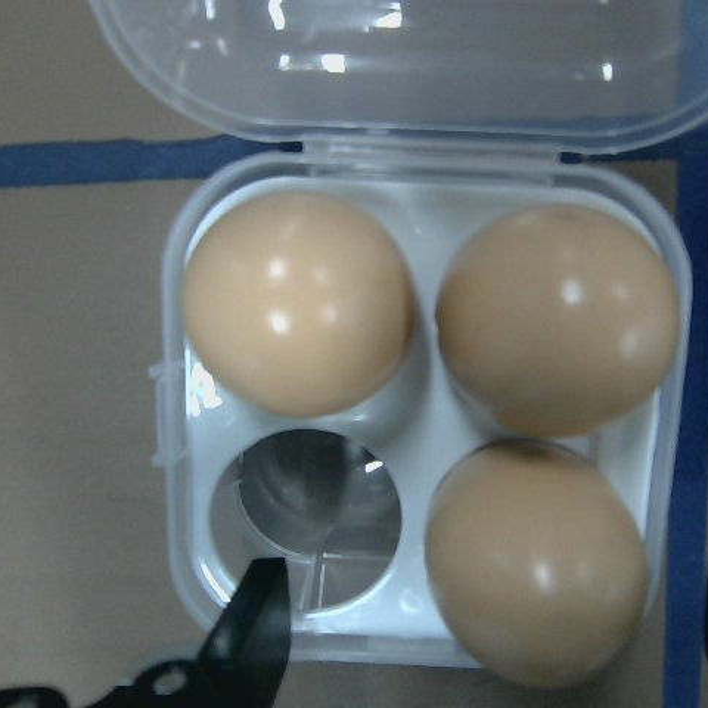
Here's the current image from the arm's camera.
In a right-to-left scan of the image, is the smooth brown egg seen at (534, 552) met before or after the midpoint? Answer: before
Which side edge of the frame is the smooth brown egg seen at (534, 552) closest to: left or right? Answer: right
